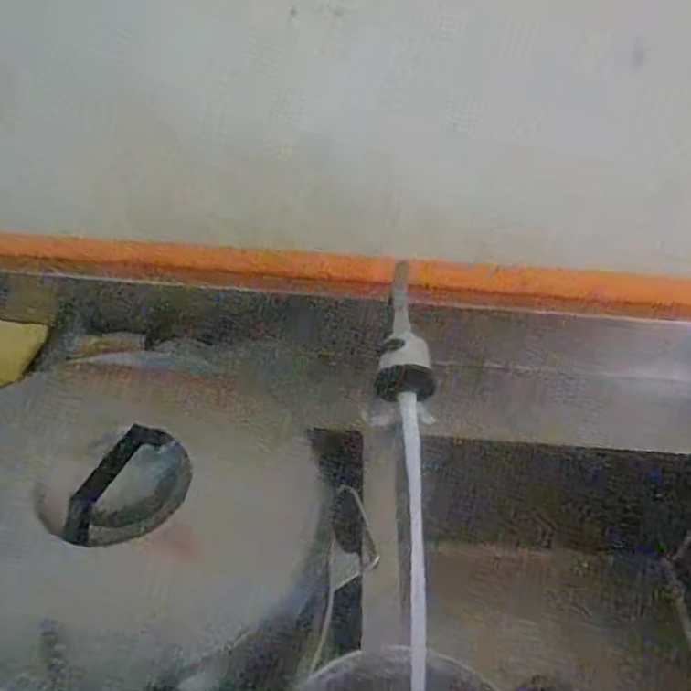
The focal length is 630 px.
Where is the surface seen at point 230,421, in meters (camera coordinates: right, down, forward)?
(-0.153, 0.102, 0.843)

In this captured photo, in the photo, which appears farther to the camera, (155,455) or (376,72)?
(376,72)

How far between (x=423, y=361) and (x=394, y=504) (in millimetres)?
279

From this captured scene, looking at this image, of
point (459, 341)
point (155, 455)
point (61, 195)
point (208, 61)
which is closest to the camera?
point (155, 455)

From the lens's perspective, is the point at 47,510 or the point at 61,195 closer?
the point at 47,510

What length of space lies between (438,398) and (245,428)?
1.002 ft

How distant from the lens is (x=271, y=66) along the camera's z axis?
2.519 feet

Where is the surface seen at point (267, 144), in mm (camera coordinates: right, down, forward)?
(-100, -257, 810)

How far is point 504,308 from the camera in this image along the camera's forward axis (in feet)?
3.113

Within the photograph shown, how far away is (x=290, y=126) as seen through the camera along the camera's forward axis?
31.66 inches

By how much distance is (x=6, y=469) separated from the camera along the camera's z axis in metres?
0.675

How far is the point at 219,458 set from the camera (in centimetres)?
82.5

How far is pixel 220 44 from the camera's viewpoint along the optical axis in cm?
73.0

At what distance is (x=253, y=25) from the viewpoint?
2.386ft

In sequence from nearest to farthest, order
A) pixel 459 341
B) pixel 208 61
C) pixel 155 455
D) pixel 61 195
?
pixel 155 455
pixel 208 61
pixel 61 195
pixel 459 341

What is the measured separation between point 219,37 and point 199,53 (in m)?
0.030

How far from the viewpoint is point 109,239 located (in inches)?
33.80

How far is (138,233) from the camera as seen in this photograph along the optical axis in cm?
84.8

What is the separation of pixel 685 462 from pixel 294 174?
0.659m

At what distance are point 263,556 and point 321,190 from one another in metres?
0.475

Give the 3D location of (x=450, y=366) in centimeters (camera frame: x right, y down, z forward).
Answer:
(16.0, 3.1, 96.5)

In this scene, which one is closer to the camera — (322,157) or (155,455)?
(155,455)

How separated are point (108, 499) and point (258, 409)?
0.261m
